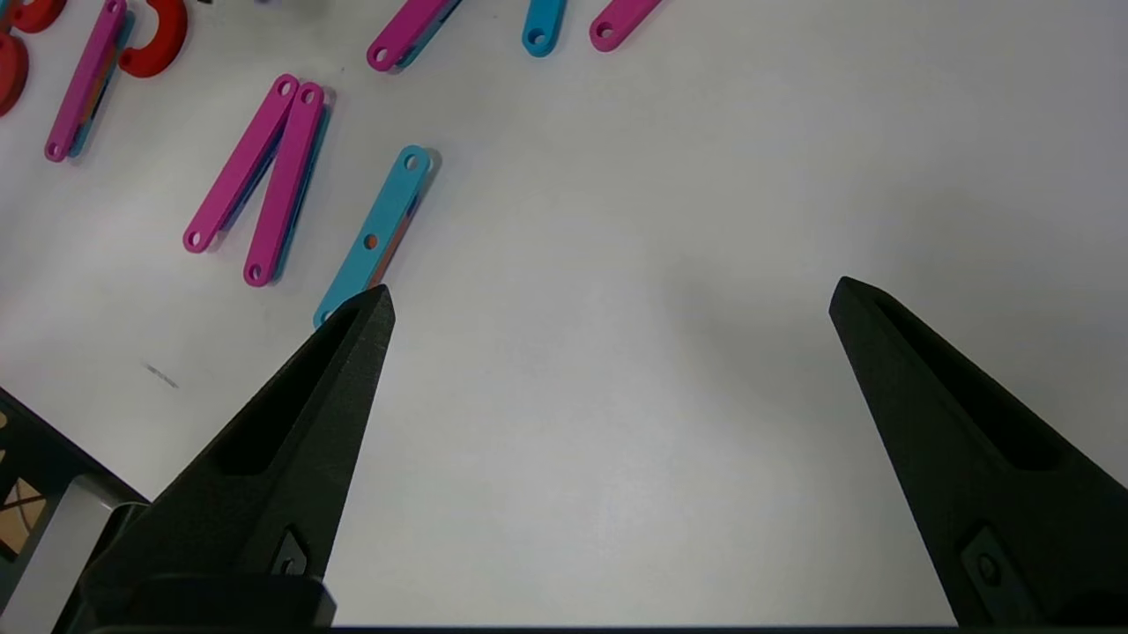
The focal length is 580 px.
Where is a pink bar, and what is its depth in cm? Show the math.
Location: (268, 121)
Opposite edges: (191, 251), (295, 77)
Apparent size = sqrt((295 - 191)^2 + (251 - 77)^2) = 203 px
Real size: about 13.0 cm
Depth = focal length * real size / apparent size = 580 * 13.0 / 203 = 37.1 cm
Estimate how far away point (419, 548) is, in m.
0.302
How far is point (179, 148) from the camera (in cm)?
39.2
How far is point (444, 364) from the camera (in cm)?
31.2
